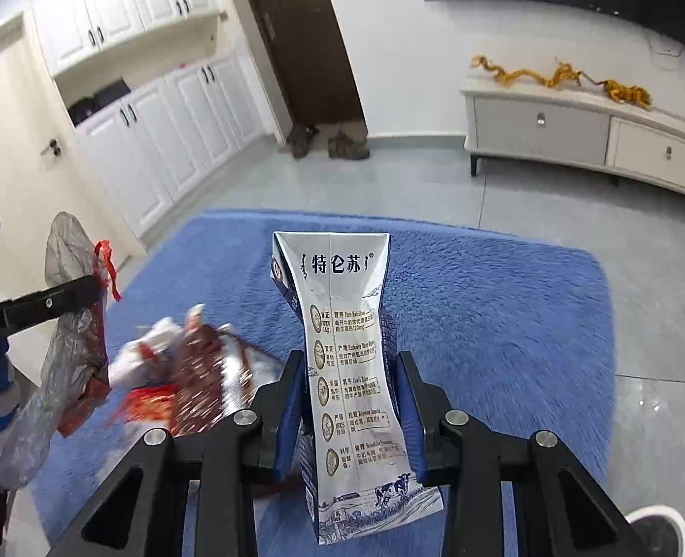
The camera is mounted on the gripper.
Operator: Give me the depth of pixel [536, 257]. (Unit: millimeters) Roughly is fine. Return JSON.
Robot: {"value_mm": 236}
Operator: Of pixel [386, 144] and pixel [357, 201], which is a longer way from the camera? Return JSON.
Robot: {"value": "pixel [386, 144]"}
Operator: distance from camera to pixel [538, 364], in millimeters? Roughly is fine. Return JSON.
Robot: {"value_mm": 172}
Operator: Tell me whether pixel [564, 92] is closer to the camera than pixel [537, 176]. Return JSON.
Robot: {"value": true}
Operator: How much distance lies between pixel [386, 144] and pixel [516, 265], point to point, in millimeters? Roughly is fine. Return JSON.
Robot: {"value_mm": 1567}
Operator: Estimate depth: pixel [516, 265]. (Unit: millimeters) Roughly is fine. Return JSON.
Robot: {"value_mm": 237}
